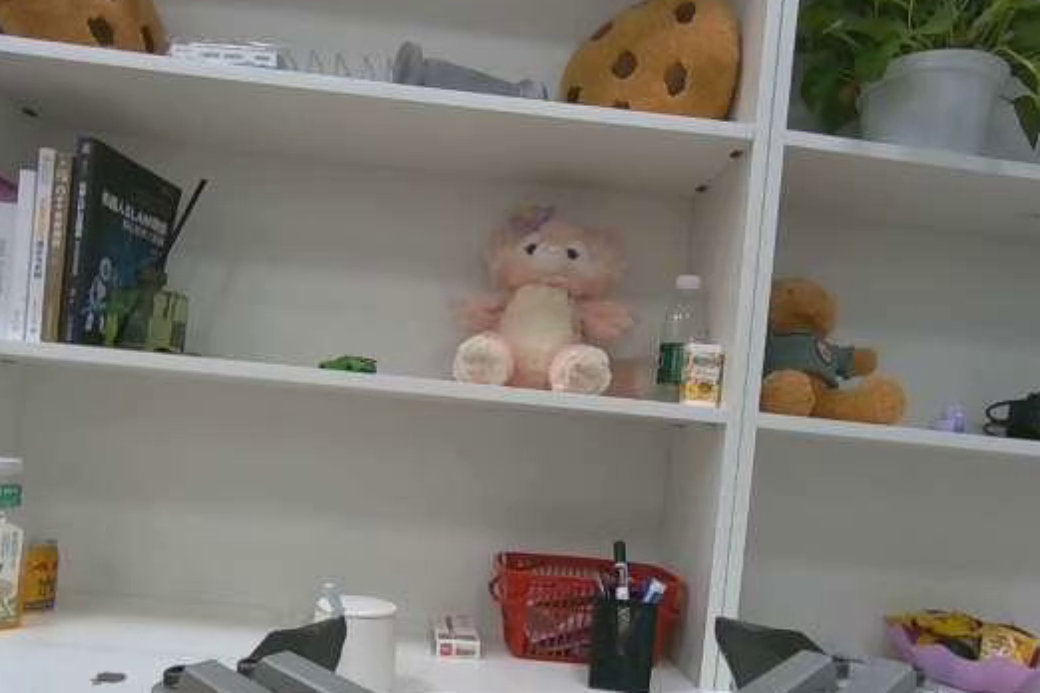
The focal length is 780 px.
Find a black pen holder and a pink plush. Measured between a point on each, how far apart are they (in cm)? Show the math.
Black pen holder: at (620, 662), depth ≈ 91.2 cm
Pink plush: at (546, 317), depth ≈ 103.3 cm
Difference in the image plane ≈ 43.1 cm
Depth difference = 103.3 - 91.2 = 12.1 cm
Straight-line distance = √(difference in the image plane² + depth difference²) = √(43.1² + 12.1²) = 44.8 cm
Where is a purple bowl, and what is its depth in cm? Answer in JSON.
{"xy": [997, 676], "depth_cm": 102.3}
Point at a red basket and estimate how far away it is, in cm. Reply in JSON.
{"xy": [546, 592], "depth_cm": 99.4}
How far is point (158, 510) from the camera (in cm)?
114.1
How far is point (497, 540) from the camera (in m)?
1.170
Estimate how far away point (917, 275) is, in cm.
120.0
